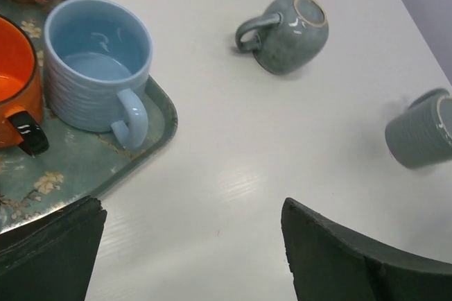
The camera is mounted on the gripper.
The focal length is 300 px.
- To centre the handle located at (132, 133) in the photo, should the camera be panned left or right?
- Left.
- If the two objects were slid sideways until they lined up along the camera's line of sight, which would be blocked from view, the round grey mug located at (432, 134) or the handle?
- The round grey mug.
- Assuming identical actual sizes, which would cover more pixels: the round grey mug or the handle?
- The handle.
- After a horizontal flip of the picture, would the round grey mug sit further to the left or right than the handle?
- Left.
